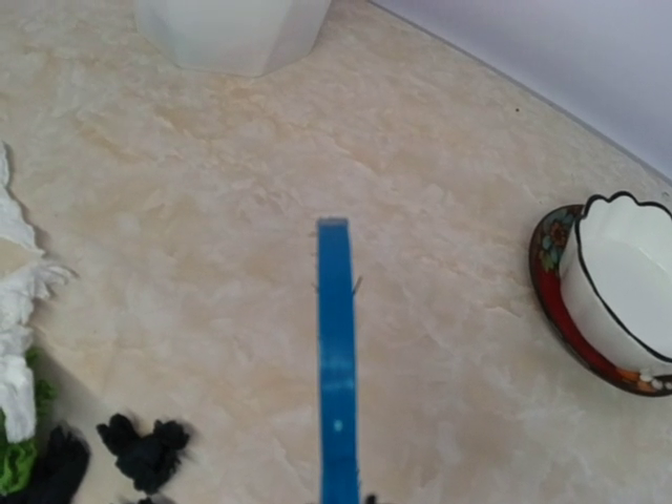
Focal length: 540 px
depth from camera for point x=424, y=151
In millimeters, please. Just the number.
419
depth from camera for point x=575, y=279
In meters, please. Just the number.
0.328
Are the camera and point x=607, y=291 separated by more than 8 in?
yes
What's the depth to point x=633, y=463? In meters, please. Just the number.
0.305
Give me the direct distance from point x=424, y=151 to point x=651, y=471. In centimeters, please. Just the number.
28.6
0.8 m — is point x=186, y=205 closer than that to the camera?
yes
